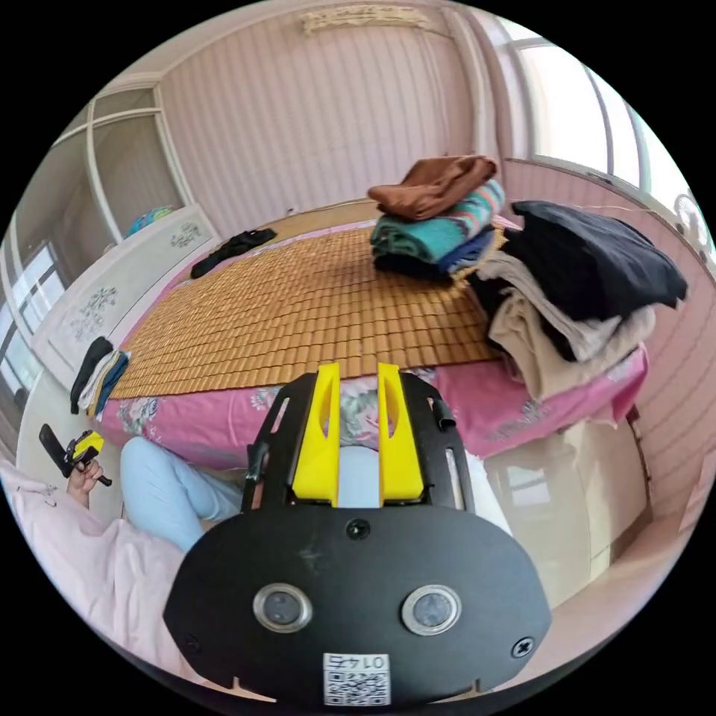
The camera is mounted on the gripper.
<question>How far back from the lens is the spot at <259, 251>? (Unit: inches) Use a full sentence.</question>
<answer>The camera sees the spot at <259, 251> at a depth of 43.0 inches.</answer>
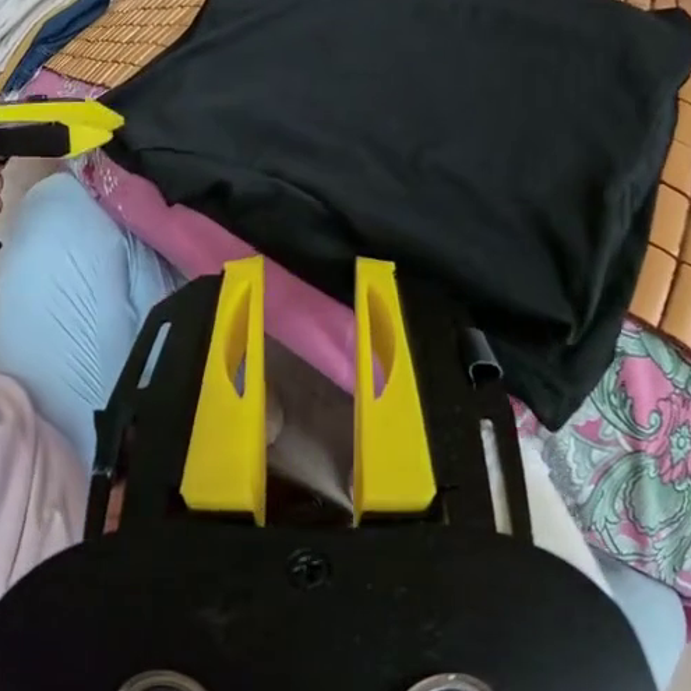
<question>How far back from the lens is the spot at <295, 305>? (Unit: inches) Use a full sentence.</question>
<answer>The camera sees the spot at <295, 305> at a depth of 10.5 inches.</answer>
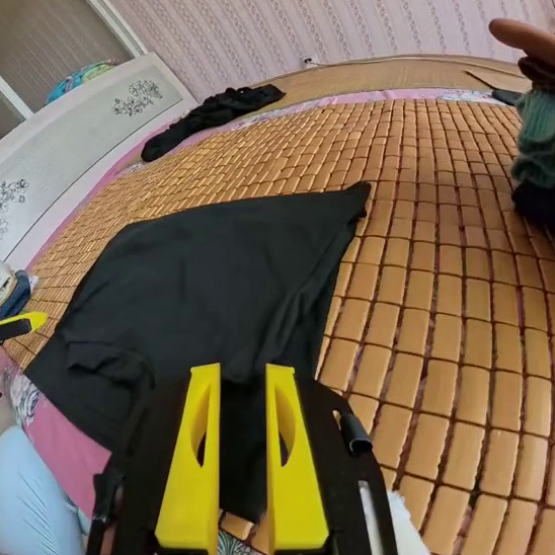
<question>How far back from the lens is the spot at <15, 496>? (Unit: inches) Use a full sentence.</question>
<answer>The camera sees the spot at <15, 496> at a depth of 11.5 inches.</answer>
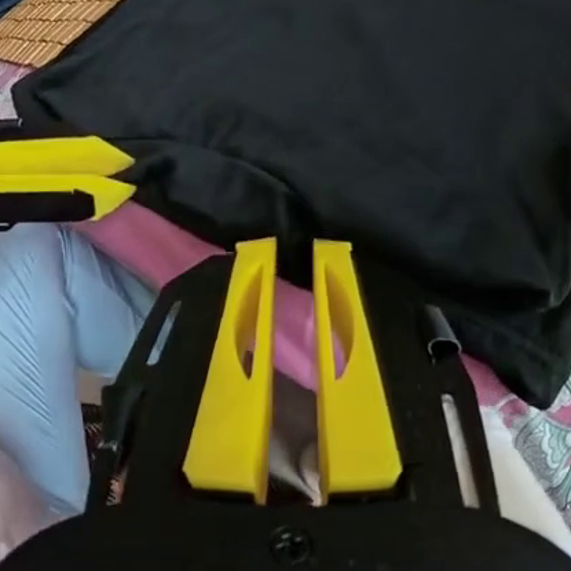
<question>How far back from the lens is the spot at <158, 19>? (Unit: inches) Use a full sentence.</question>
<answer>The camera sees the spot at <158, 19> at a depth of 12.6 inches.</answer>
